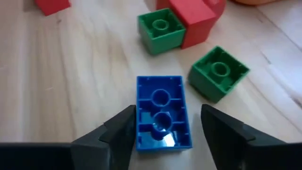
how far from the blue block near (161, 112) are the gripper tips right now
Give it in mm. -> 15 mm
